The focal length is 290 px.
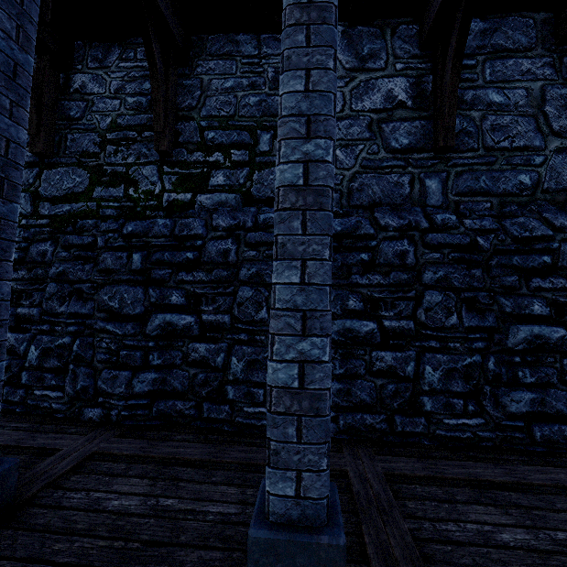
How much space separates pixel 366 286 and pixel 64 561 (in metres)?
3.57

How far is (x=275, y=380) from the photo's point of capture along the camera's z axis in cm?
174

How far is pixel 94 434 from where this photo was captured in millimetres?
3495

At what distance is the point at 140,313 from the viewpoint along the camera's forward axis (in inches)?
158

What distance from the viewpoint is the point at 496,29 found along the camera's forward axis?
426 cm

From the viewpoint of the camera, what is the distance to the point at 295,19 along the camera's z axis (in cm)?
190

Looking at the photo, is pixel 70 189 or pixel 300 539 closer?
pixel 300 539

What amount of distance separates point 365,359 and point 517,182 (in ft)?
10.8

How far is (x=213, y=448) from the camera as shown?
3.24 metres

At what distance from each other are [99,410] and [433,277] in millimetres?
4620

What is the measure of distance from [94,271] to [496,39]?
6771 mm

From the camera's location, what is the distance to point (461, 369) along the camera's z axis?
3.50m

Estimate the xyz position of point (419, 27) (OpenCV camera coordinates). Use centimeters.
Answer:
(202, -381, 435)

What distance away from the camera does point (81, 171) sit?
187 inches

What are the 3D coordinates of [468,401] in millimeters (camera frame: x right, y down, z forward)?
(2195, 1401, 3480)

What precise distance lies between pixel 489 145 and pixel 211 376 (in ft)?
16.5

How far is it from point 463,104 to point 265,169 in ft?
9.91

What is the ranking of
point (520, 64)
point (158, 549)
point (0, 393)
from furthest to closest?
point (520, 64), point (0, 393), point (158, 549)

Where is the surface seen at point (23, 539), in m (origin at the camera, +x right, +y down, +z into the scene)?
(-1.77, 1.74, 2.00)

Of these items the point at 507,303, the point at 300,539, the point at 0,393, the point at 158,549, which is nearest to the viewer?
the point at 300,539

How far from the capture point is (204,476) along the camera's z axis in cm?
277

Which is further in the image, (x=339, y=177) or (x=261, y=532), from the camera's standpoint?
(x=339, y=177)
